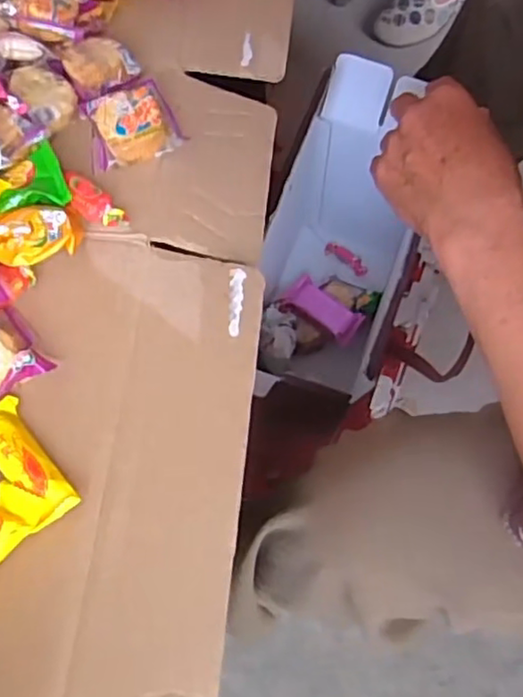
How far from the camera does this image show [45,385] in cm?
34.8

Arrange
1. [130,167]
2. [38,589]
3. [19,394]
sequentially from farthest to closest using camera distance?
1. [130,167]
2. [19,394]
3. [38,589]

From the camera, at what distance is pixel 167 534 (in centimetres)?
32.3

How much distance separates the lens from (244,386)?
1.180ft

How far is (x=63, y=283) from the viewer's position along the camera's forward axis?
0.38 metres

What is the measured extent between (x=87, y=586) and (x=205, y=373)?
12.3 centimetres

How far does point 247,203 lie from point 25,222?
14.0 centimetres

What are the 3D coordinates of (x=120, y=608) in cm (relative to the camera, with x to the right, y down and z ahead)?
(-6.7, 12.4, 31.0)

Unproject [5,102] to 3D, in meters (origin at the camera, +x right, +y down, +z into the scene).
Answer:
(-0.151, -0.146, 0.385)

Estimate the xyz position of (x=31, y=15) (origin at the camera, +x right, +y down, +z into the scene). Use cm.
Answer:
(-14.3, -20.8, 40.5)

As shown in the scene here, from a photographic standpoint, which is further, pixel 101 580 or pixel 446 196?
pixel 446 196

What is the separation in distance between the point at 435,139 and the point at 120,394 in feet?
0.76

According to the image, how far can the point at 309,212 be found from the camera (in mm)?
768

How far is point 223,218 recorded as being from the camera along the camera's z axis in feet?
1.35

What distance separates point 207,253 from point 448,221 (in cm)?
14.6

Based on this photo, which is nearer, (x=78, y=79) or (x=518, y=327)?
(x=518, y=327)

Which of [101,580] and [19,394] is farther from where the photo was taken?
[19,394]

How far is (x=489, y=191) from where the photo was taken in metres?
0.34

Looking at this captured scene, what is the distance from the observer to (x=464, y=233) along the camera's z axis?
339 mm

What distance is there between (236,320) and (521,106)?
1.478 ft

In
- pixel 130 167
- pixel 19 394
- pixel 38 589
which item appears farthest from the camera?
pixel 130 167

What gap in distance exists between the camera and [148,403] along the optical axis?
34.9cm

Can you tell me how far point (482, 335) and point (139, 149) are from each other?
0.764 ft
